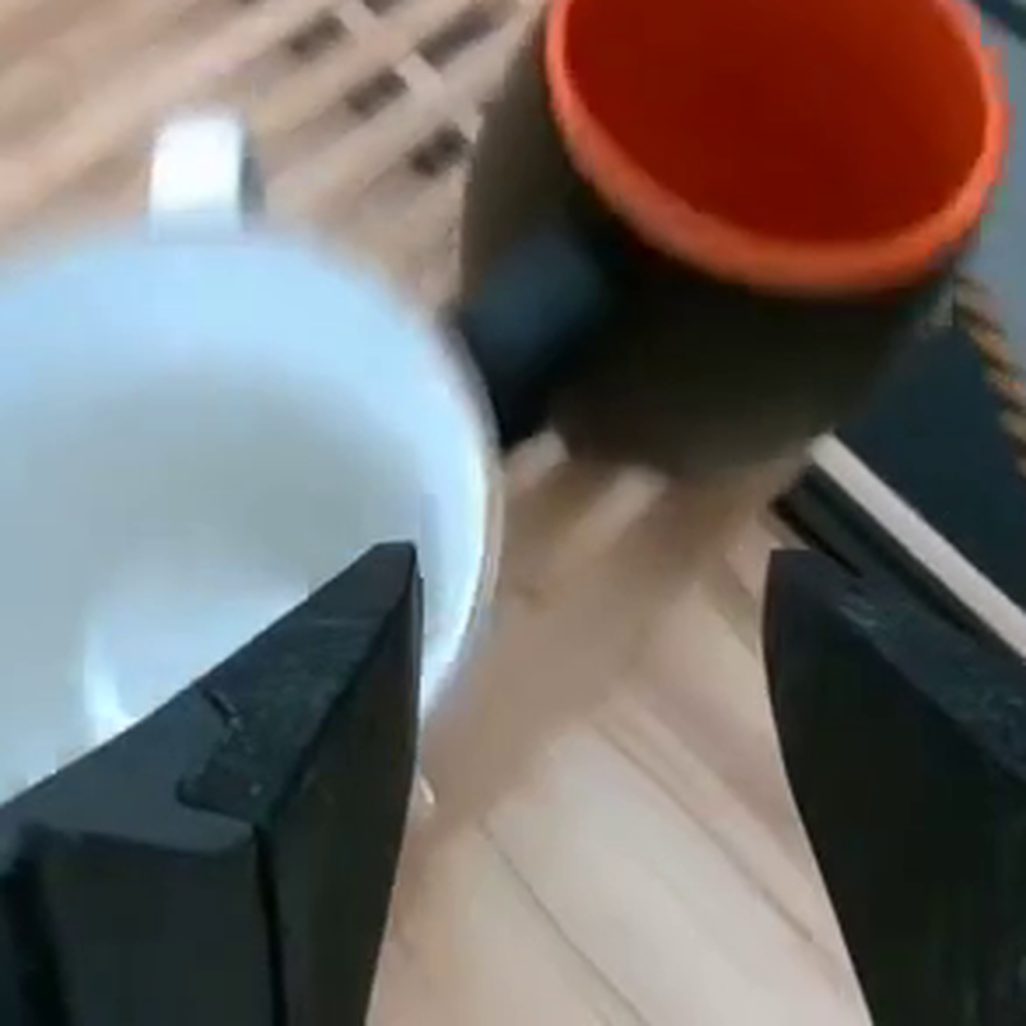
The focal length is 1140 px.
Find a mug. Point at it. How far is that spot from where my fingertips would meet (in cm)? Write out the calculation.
Where the fingertips would meet: pixel (606, 594), depth ≈ 10.9 cm
Mug: pixel (744, 127), depth ≈ 23.7 cm
Forward = object depth − fingertip depth = 23.7 − 10.9 = 12.8 cm
Right of the fingertips ≈ 4.1 cm
Down from the fingertips ≈ -7.6 cm
Total distance = √(forward² + right² + down²) = √(12.8² + 4.1² + (-7.6)²) = 15.4 cm
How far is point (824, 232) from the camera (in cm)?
23.8
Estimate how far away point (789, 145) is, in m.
0.236
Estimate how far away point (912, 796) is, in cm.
7.7
